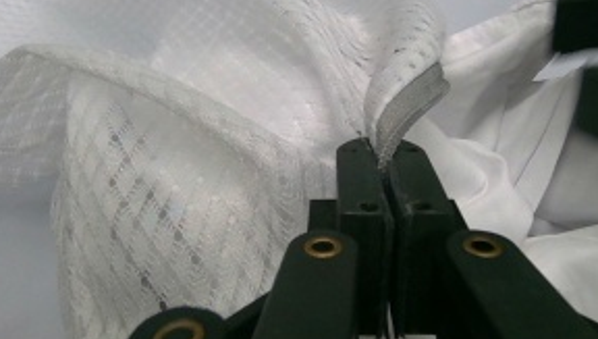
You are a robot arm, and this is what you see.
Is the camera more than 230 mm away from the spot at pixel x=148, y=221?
no

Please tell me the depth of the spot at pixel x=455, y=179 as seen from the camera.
Approximately 16.5 cm.

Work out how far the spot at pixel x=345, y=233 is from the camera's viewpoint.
Roughly 8.0 cm from the viewpoint.

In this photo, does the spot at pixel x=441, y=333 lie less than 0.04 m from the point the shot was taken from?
no

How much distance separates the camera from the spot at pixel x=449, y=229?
Its depth is about 7.7 cm.

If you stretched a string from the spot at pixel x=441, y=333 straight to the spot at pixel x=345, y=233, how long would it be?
It's about 2.3 cm.

